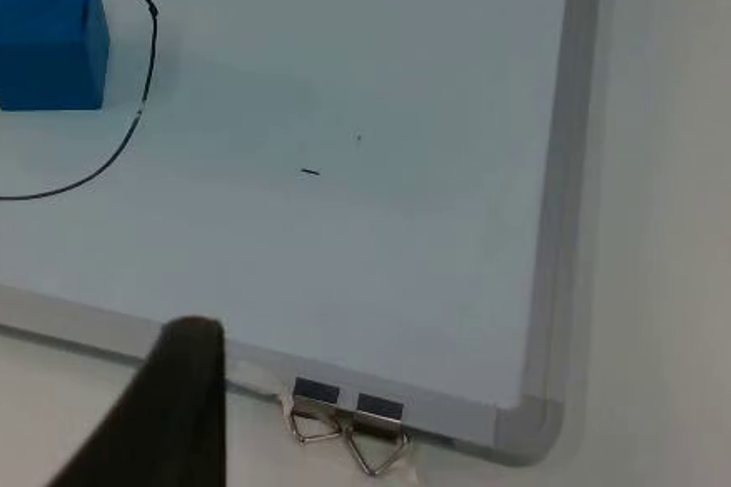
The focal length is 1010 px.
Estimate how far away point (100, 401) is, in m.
0.39
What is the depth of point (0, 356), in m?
0.41
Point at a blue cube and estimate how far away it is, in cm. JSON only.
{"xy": [44, 32], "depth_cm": 44.5}
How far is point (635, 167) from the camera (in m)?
0.46
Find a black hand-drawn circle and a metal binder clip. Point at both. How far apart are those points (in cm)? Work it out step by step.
Black hand-drawn circle: at (152, 7), depth ≈ 53.0 cm
Metal binder clip: at (378, 416), depth ≈ 37.9 cm
Gap across the image ≈ 19.6 cm
Depth gap = 53.0 - 37.9 = 15.1 cm
Straight-line distance = √(gap across the image² + depth gap²) = √(19.6² + 15.1²) = 24.7 cm
